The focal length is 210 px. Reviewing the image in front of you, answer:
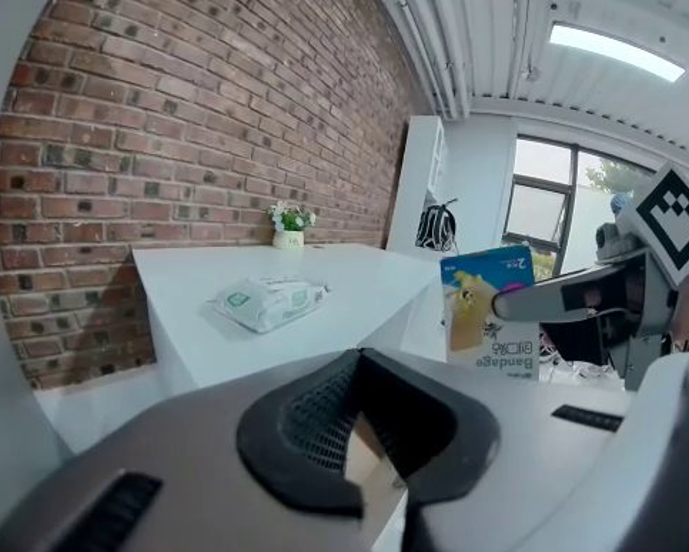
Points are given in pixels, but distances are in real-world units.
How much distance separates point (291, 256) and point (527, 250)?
2.334 feet

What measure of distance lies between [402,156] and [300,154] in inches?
52.90

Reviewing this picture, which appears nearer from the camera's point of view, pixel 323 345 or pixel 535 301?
pixel 535 301

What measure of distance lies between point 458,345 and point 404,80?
7.052 ft

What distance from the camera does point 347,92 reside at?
0.918 meters

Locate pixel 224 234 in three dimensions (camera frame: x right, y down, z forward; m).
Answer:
(-0.423, -0.137, 0.696)

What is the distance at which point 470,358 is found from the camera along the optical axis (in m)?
0.188

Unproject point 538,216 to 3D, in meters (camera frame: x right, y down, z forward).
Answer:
(2.773, -0.782, 2.335)

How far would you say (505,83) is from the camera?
1598 millimetres

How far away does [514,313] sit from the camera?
0.505 ft

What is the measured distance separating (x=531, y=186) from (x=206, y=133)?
12.038 ft

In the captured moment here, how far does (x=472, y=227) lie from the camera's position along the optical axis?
256.0 centimetres

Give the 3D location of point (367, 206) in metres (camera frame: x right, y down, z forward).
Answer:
(0.166, -0.509, 1.503)

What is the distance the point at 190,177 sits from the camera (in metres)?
0.529

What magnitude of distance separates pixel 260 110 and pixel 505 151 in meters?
3.092

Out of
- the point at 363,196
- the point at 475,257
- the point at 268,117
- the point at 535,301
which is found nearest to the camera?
the point at 535,301

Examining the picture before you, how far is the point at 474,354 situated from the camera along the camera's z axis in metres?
0.185

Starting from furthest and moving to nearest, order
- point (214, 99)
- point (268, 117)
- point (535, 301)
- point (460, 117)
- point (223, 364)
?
point (460, 117)
point (268, 117)
point (214, 99)
point (223, 364)
point (535, 301)

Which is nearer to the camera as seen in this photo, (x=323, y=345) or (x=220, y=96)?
(x=323, y=345)

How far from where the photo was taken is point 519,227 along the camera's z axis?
8.164 feet

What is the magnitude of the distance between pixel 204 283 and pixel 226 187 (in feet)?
1.328

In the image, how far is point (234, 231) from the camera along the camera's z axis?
2.382 ft

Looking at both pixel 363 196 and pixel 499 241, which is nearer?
pixel 363 196
